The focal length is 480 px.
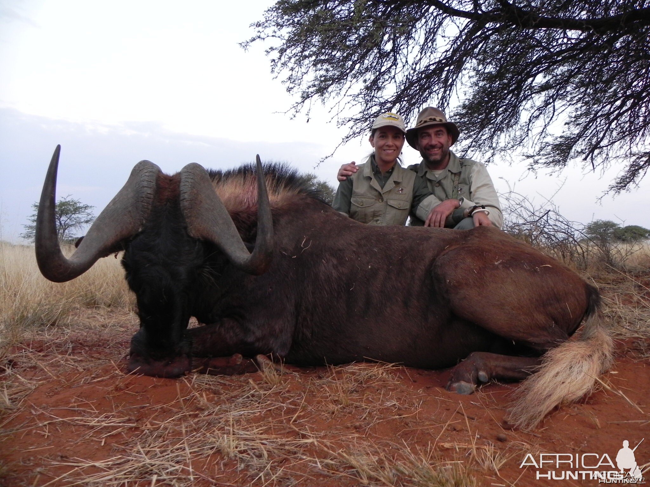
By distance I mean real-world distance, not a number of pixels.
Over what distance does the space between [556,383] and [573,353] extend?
0.45m

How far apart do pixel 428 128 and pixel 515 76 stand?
2375 millimetres

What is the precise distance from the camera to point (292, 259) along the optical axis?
376cm

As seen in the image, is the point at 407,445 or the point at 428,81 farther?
the point at 428,81

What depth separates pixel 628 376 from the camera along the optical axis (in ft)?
10.7

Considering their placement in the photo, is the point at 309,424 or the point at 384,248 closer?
the point at 309,424

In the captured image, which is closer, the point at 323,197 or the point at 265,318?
the point at 265,318

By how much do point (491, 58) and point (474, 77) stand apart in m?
0.40

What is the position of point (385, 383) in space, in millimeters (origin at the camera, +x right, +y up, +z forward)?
(393, -917, 3152)

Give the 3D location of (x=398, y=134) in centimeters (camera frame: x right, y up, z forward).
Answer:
(83, 124, 547)

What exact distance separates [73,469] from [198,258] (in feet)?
4.54

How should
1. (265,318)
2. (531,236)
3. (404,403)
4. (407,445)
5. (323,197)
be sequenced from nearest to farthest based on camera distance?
1. (407,445)
2. (404,403)
3. (265,318)
4. (323,197)
5. (531,236)

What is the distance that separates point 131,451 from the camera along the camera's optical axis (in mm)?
2225

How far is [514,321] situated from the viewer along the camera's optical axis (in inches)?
133

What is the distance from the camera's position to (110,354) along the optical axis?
3832 mm

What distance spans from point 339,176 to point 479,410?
3.46 metres

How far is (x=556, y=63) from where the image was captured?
6844mm

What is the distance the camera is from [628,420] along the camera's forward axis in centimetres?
258

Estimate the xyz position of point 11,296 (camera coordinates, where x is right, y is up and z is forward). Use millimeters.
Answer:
(-3408, -581, 5246)

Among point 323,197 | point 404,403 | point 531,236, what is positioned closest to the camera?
point 404,403

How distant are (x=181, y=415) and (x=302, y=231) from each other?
1.77 meters

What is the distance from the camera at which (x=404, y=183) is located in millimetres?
5531

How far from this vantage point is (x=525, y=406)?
8.58 feet
